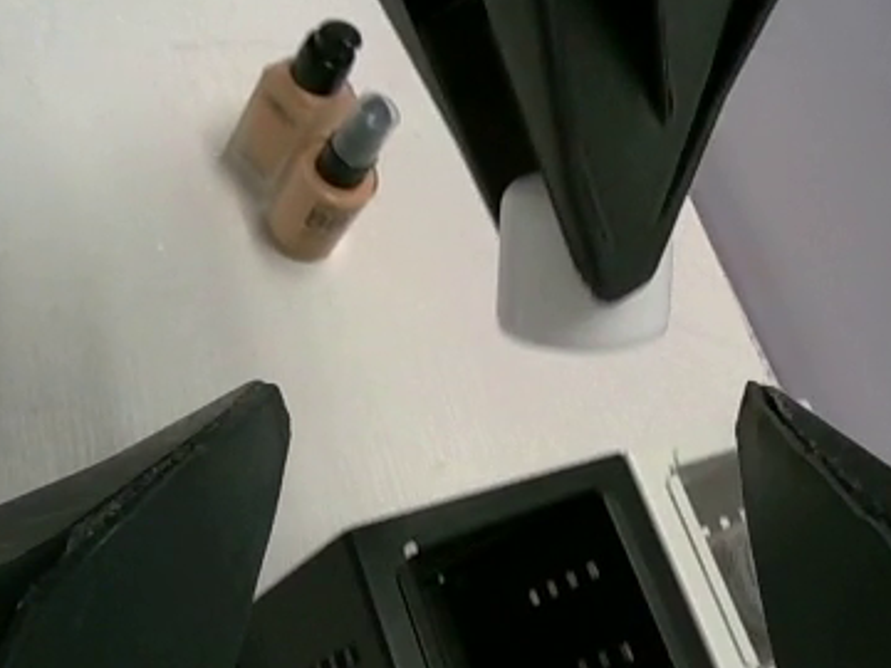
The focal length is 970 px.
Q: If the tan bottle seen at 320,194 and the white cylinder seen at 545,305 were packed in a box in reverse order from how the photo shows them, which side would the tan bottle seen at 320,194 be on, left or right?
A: right
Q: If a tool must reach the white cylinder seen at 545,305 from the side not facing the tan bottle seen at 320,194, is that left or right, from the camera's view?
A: right
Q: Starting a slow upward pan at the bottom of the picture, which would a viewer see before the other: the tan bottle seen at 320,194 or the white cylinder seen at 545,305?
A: the white cylinder
